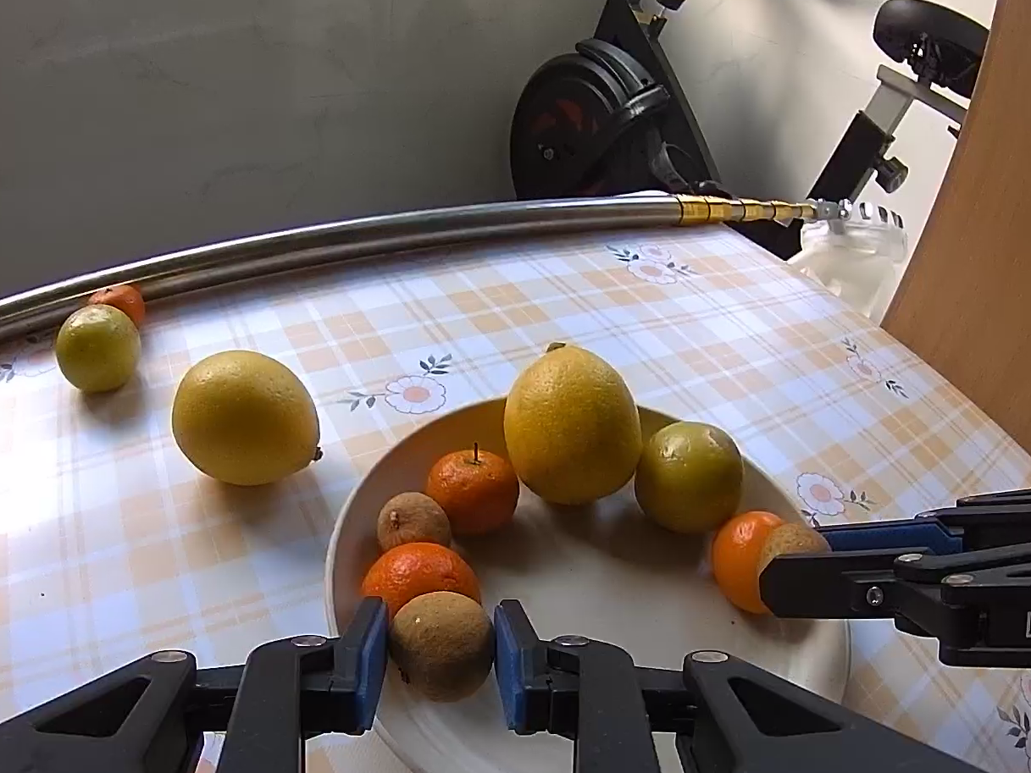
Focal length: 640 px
Treating the image as a 2D array with row 0 at the bottom, is the lemon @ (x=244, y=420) in a higher-numbered row than the brown round fruit @ (x=441, y=645)?
A) no B) yes
=> B)
If you edit the photo so the brown round fruit @ (x=441, y=645) and the lemon trade places, would the brown round fruit @ (x=441, y=645) then be on the right or left of the lemon?
A) right B) left
=> B)
Of the two sideways gaps around the lemon, is the gap to the left border the smaller one?
A) no B) yes
=> B)
Seen from the reverse side of a transparent slide of this photo, which side of the orange @ (x=738, y=546) is the brown round fruit @ (x=441, y=645) on: left or right?
A) right B) left
=> A)
Suppose the image is mirrored top-to-bottom; is the lemon then positioned higher in it than the brown round fruit @ (x=441, y=645)?
A) yes B) no
=> B)
If the camera panned left, would the orange @ (x=738, y=546)'s distance from the centre of the view grow?
A) no B) yes
=> B)
